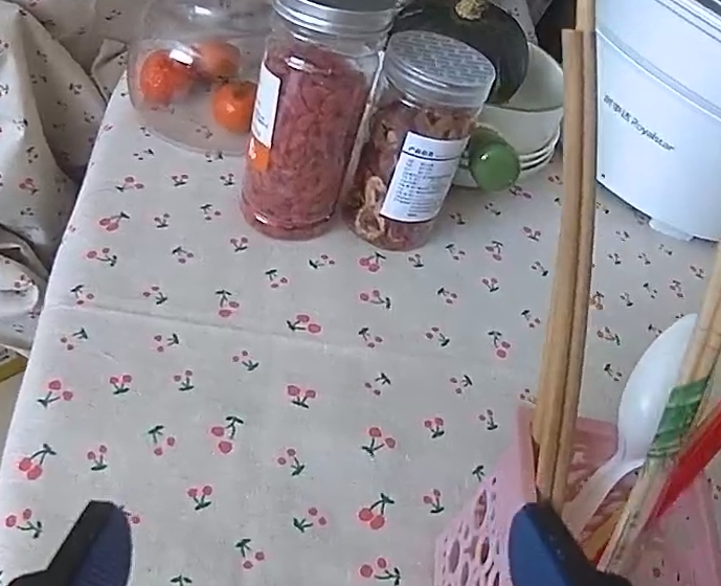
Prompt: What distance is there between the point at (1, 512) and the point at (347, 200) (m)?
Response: Approx. 0.258 metres

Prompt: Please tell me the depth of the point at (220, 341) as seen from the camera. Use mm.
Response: Approx. 310 millimetres

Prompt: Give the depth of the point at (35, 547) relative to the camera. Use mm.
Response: Approx. 219 millimetres

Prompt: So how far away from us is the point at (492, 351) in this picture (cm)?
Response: Approx. 35.0 centimetres

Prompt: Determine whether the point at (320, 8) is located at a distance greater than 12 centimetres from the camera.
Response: Yes

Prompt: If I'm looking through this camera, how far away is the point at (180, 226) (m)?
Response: Approx. 0.357 metres

